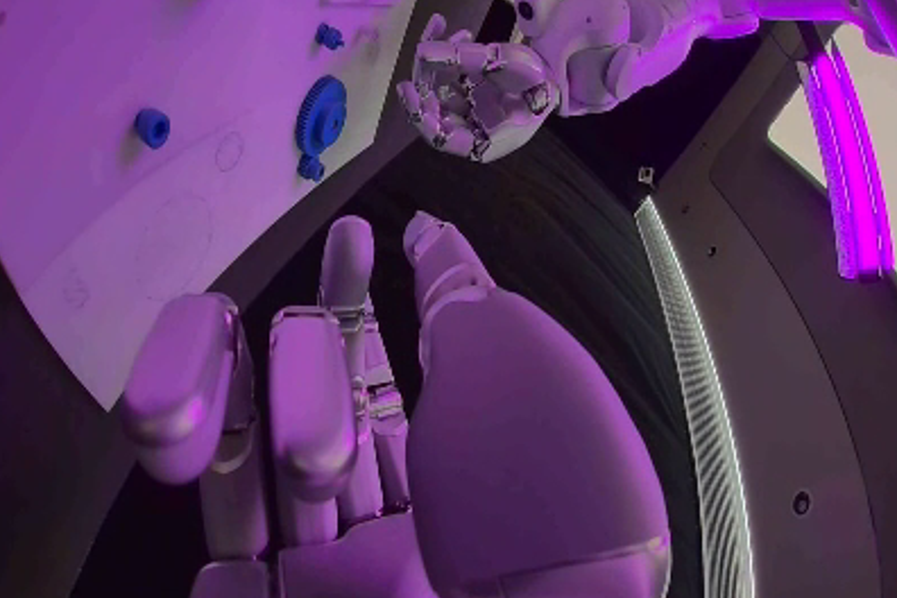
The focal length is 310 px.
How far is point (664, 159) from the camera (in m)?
2.21
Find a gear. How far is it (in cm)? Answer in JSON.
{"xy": [322, 114], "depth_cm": 22.4}
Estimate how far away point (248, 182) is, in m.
0.20
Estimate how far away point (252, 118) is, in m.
0.17
